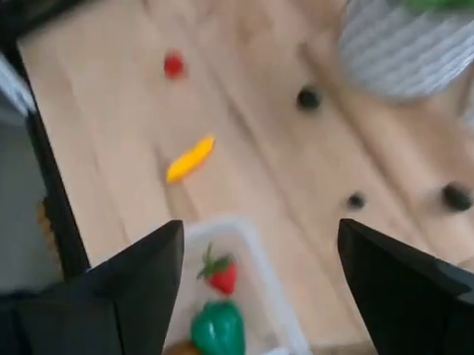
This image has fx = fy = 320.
I need the approach-axis distance from the fingertips to the red strawberry-like berry at column 222, row 274. Report lengths in m. 0.149 metres.
teleop check: sideways distance from claw to the red strawberry-like berry at column 222, row 274? Report lengths in m. 0.022 metres to the left.
What's the vertical misalignment between the gripper heading and the red strawberry-like berry at column 222, row 274, seen in the wrist cam? Report lengths in m. 0.131 metres down.
